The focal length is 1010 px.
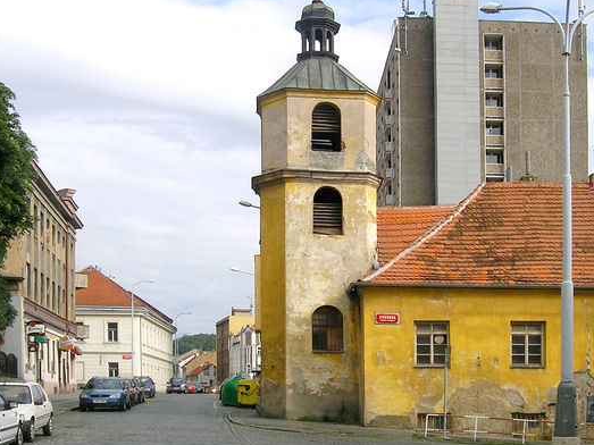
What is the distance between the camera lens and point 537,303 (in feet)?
96.0

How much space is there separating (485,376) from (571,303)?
942 centimetres

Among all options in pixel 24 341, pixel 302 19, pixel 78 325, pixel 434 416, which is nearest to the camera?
pixel 434 416

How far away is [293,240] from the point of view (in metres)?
31.0

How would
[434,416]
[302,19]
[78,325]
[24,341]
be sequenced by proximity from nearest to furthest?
1. [434,416]
2. [302,19]
3. [24,341]
4. [78,325]

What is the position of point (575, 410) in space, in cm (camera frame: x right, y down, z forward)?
(532, 360, 1937)

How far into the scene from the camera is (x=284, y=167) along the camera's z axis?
103ft

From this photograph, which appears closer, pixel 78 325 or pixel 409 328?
pixel 409 328

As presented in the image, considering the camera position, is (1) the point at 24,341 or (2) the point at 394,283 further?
(1) the point at 24,341

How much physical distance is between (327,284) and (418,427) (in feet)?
17.1

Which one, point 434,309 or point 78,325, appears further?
point 78,325

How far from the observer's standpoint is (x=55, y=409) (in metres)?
41.2

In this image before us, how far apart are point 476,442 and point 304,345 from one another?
278 inches

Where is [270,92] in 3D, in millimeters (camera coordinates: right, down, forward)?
(-828, -4120, 32017)

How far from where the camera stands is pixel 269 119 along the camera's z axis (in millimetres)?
32105

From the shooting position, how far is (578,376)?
28.9 m

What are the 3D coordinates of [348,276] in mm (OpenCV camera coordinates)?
(1571, 1659, 31057)

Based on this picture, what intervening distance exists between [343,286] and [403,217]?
12.9 ft

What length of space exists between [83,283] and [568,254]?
197 feet

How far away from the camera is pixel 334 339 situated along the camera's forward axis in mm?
30947

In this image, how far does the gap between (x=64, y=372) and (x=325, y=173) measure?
4113cm

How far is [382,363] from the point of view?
2872 cm

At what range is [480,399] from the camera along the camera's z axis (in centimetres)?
2872
